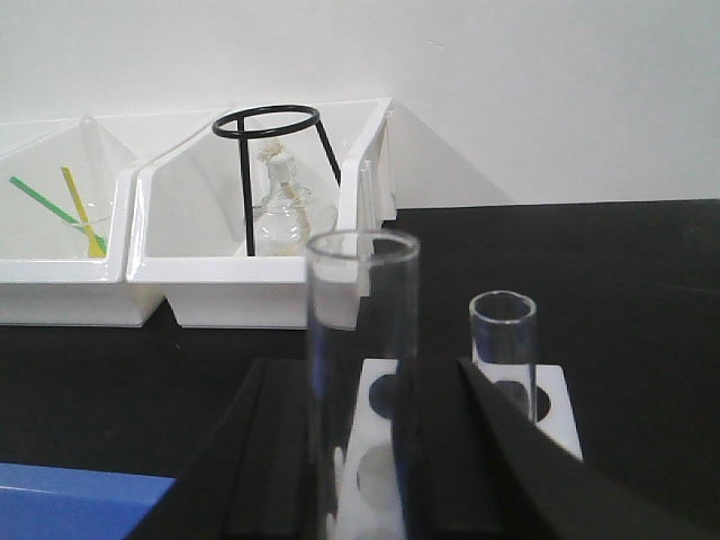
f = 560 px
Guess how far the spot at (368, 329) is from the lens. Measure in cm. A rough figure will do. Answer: 9 centimetres
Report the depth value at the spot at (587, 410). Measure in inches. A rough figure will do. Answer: 12 inches
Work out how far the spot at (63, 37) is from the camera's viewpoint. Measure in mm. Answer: 545 millimetres
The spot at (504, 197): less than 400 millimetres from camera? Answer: nope
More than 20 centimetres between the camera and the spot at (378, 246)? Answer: nope
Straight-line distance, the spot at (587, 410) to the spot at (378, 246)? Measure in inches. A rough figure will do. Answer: 10 inches
